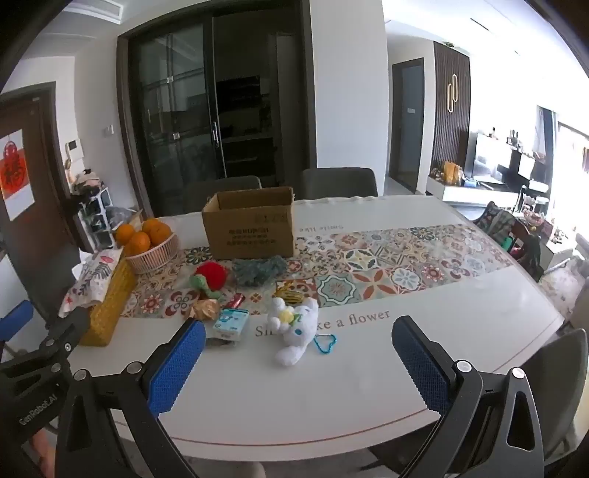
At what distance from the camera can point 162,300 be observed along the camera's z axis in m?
0.467

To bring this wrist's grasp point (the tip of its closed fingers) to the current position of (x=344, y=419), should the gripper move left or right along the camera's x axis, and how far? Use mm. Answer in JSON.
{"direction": "right", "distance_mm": 64}

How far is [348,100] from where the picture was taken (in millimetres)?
1362

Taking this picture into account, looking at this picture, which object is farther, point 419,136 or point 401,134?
point 401,134

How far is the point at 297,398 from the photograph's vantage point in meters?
0.289

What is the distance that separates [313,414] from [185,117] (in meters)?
1.920

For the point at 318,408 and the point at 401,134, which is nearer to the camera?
the point at 318,408

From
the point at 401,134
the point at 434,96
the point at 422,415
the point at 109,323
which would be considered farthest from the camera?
the point at 401,134

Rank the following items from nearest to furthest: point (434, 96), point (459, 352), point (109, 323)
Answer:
1. point (459, 352)
2. point (109, 323)
3. point (434, 96)

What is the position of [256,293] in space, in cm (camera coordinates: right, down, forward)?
(-9.1, 8.9, 48.2)

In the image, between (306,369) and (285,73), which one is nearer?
(306,369)

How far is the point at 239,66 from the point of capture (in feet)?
4.248

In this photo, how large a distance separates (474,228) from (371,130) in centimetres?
118.9

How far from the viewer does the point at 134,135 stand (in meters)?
1.308

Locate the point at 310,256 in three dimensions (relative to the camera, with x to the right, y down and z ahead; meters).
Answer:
(0.032, 0.010, 0.588)

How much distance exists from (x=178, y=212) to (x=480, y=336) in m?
2.134

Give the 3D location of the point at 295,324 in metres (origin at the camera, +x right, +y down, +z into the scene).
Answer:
(-0.005, 0.106, 0.325)

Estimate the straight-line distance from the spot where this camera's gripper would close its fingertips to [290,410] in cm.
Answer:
24.1

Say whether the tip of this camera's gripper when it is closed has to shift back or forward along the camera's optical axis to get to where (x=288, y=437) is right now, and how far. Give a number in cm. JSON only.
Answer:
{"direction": "forward", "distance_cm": 10.8}

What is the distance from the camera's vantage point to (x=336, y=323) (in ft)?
1.340

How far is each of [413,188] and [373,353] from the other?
337.8cm

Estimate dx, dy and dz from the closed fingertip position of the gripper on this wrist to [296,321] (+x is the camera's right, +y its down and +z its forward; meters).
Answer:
(-0.004, 0.065, 0.196)

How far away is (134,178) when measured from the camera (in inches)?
57.23

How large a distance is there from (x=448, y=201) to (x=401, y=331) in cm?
298.5

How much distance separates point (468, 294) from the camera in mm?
427

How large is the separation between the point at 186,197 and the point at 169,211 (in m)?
1.139

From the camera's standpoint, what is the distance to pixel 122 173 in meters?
1.401
